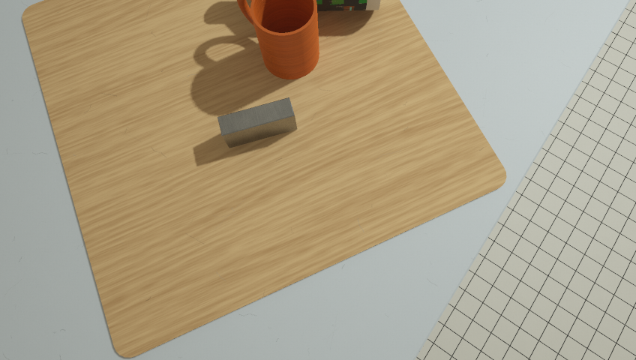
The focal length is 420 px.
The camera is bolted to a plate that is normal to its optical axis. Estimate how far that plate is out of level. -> 17°
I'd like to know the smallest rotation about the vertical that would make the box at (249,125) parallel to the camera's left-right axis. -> 16°
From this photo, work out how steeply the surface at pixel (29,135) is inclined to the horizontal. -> 0°
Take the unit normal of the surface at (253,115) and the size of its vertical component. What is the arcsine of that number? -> 90°
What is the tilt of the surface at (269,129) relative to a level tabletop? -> 90°
